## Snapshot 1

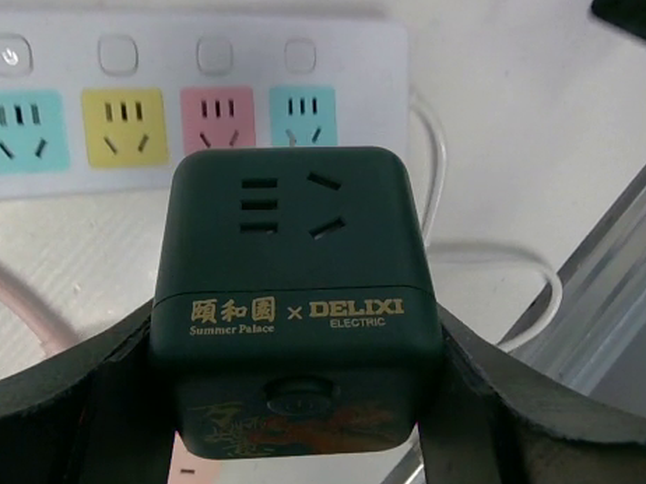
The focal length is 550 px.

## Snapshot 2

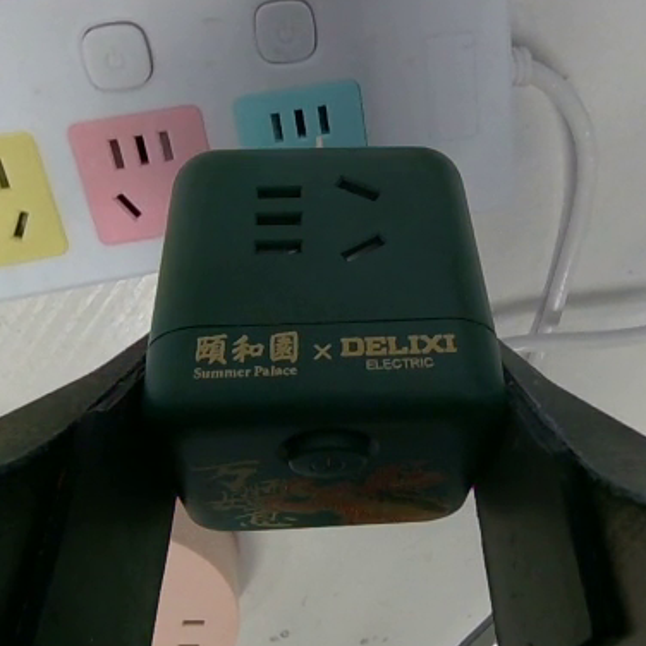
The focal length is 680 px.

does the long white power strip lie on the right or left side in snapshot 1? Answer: left
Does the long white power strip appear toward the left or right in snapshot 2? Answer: left
